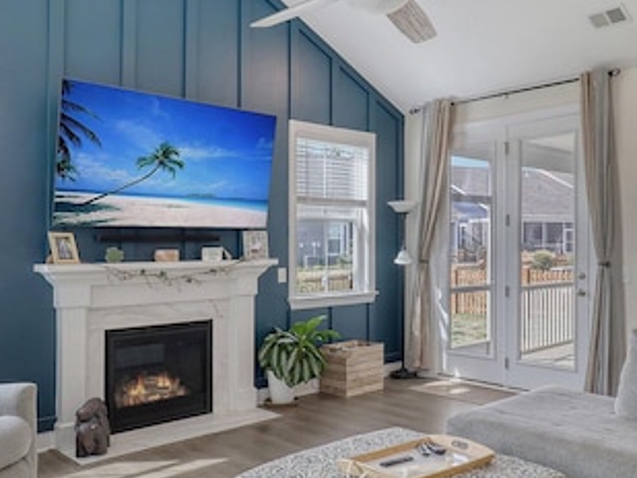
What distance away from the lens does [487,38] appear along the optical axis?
17.2 ft

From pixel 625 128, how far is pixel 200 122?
134 inches

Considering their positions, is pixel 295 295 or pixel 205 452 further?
pixel 295 295

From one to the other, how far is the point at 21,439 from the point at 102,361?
52.7 inches

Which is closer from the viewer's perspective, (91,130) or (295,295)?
(91,130)

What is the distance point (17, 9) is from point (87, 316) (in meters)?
2.04

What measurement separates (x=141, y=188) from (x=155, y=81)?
2.85ft

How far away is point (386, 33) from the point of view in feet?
18.4

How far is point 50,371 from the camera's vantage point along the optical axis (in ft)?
14.8

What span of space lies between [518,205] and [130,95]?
11.3 feet

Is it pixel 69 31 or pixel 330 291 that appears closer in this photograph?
pixel 69 31

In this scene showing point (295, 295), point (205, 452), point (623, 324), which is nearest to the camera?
point (205, 452)

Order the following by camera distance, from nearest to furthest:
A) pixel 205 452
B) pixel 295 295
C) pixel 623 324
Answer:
pixel 205 452 < pixel 623 324 < pixel 295 295

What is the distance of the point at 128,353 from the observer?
189 inches

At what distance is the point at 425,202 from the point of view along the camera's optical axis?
633cm

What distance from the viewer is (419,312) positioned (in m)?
6.36

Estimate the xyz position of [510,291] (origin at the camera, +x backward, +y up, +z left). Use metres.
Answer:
(-5.84, -0.50, -1.83)

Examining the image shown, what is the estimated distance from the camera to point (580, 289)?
5273 millimetres

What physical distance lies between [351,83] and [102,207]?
2.81 m

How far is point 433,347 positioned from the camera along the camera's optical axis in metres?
6.40

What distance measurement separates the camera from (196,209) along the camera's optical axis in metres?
5.01

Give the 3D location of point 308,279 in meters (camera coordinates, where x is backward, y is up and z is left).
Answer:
(-6.03, -0.39, 0.07)

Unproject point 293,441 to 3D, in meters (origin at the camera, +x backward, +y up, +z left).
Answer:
(-4.40, -1.41, 0.16)
